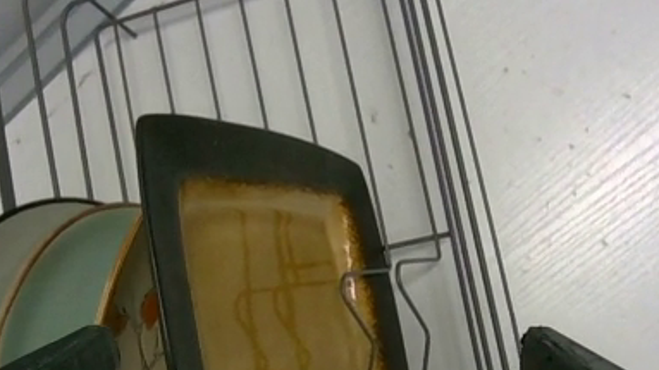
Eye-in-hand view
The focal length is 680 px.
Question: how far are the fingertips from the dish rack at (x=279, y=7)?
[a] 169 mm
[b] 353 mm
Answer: [b]

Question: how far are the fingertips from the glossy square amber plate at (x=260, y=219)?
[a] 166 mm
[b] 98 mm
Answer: [a]

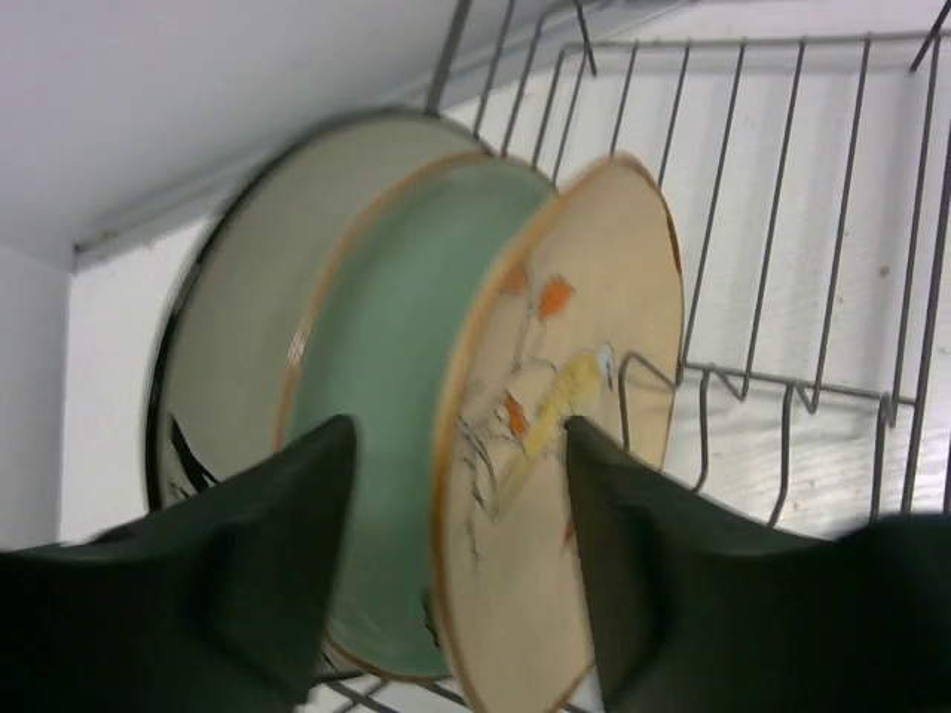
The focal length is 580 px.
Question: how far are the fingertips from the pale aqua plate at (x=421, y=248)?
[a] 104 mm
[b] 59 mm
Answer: [b]

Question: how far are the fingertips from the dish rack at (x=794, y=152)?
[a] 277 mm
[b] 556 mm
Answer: [a]

